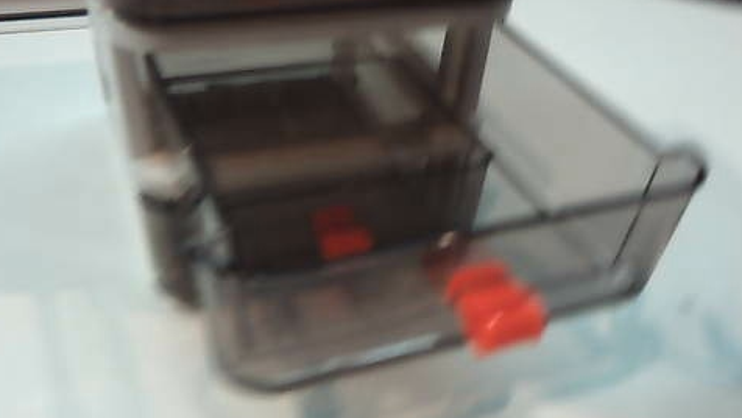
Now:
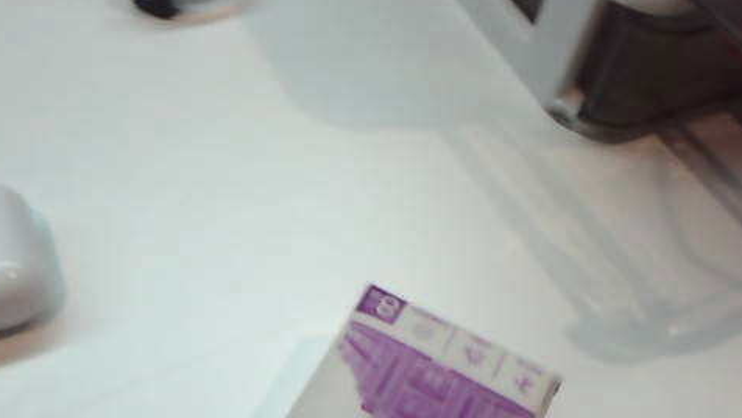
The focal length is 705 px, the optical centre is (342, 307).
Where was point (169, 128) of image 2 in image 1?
out of view
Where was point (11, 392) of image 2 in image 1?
out of view
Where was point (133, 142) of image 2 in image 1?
out of view
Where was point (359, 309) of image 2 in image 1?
out of view
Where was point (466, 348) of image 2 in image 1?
out of view
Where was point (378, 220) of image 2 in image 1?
out of view
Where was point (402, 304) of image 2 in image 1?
out of view
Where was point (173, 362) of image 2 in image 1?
out of view
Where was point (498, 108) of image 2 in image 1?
[108, 277]
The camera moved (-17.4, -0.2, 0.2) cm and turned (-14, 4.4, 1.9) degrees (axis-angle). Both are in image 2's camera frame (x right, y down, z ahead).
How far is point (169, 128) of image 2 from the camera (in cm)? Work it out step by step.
Same point in image 1: out of view, so can't triangulate
Estimated depth: about 24.0 cm
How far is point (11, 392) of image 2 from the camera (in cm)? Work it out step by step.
Same point in image 1: out of view, so can't triangulate
Estimated depth: about 18.5 cm
